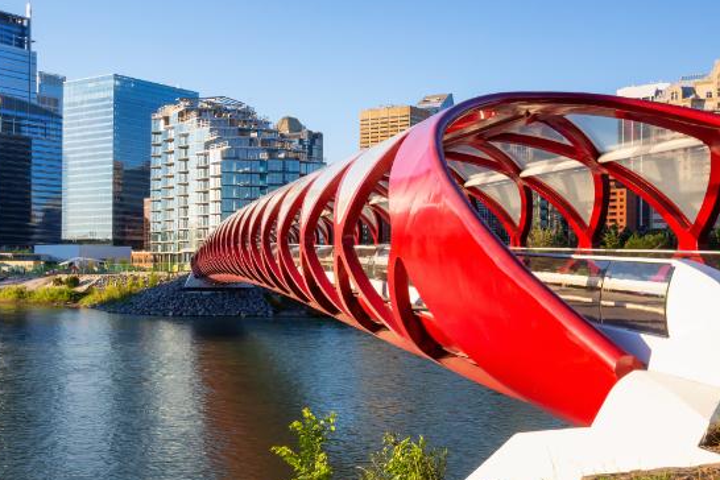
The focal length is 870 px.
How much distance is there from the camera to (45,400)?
2249 cm

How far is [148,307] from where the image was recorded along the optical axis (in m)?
57.6

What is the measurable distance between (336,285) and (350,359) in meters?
18.3

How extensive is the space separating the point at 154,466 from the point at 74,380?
12.0 metres

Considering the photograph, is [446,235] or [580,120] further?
[580,120]

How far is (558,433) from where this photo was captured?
8.20 m

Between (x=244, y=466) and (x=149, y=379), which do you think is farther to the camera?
(x=149, y=379)

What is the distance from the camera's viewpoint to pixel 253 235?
87.5ft

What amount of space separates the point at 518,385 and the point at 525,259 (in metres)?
1.28

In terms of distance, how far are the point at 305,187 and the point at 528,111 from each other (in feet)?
16.4

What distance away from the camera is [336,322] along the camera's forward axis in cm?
4884

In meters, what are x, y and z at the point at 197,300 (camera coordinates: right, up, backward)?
(-10.79, -3.98, -57.00)

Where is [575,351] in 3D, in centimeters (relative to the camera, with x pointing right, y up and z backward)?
(183, -95, -753)

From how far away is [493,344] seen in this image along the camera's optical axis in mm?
8434

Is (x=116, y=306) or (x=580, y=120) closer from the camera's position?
(x=580, y=120)

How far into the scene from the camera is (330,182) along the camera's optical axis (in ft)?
46.1

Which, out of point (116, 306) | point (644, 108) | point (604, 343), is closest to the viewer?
point (604, 343)

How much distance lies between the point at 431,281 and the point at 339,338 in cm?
3059

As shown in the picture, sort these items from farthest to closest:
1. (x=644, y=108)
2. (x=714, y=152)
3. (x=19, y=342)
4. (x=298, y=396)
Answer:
(x=19, y=342)
(x=298, y=396)
(x=714, y=152)
(x=644, y=108)

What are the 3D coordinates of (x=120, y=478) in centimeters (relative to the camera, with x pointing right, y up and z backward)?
(-406, -404, -1443)

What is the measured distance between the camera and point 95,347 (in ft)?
120

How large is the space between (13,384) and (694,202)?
1932cm

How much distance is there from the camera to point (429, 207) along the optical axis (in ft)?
29.6
